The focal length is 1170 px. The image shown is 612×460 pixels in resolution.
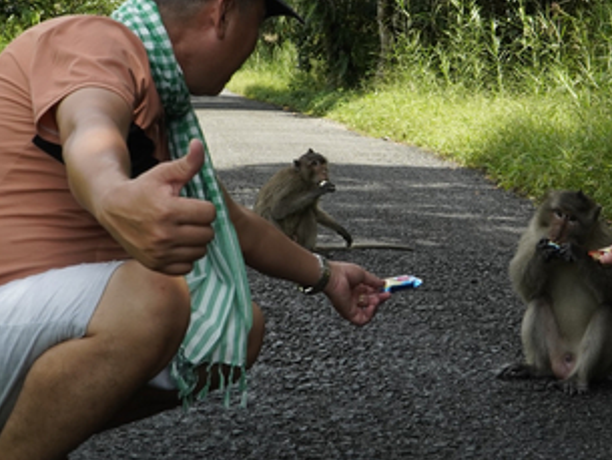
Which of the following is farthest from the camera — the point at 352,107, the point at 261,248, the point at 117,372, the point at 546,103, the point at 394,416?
the point at 352,107

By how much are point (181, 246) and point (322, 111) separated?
19.2m

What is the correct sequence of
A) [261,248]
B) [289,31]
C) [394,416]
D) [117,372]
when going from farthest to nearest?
[289,31] > [394,416] > [261,248] > [117,372]

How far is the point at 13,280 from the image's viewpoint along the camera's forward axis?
267 cm

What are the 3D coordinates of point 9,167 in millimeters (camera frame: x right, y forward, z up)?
(-647, 2670, 138)

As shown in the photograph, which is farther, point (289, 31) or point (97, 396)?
point (289, 31)

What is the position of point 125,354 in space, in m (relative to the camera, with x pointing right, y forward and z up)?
(-0.37, 2.52, -0.26)

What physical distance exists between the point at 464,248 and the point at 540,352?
2.76 m

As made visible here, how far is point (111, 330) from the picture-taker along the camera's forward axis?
250cm

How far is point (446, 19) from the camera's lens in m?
18.2

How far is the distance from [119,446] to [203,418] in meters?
0.38

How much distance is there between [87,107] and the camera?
2355 millimetres

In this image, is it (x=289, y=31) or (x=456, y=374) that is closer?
(x=456, y=374)

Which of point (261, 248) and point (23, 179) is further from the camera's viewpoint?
point (261, 248)

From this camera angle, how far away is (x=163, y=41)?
9.02ft

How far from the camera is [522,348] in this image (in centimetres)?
489

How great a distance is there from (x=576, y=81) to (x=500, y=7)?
21.6 feet

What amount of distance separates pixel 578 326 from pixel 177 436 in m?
1.65

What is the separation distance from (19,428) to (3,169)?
561 mm

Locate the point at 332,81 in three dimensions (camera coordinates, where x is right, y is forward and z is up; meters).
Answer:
(0.52, 23.41, 2.96)

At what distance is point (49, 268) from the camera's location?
271cm

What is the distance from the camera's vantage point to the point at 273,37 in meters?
35.4

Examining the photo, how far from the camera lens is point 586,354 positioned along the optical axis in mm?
4314
